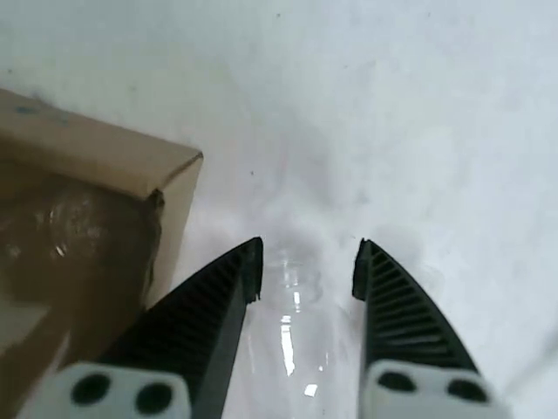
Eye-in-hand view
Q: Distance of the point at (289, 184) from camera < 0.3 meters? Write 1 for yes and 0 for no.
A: 1
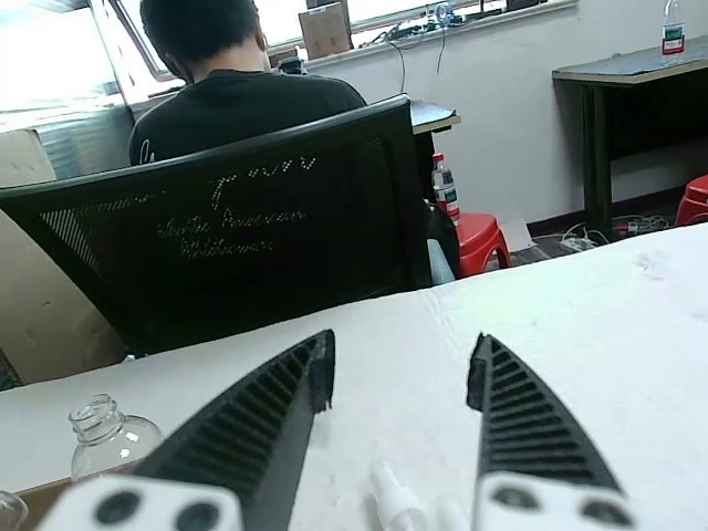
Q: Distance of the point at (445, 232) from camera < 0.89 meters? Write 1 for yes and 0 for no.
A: 0
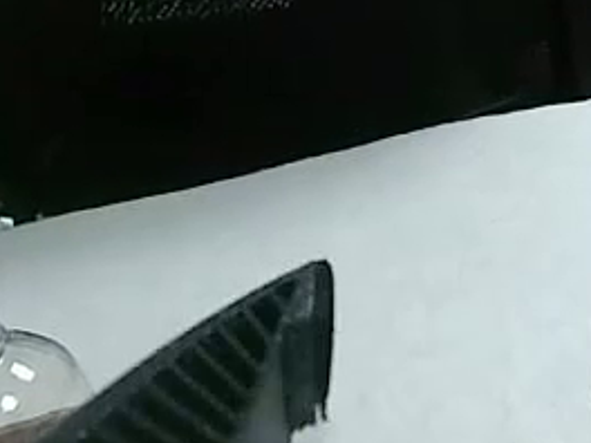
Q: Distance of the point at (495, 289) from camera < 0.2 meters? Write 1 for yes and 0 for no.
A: 0
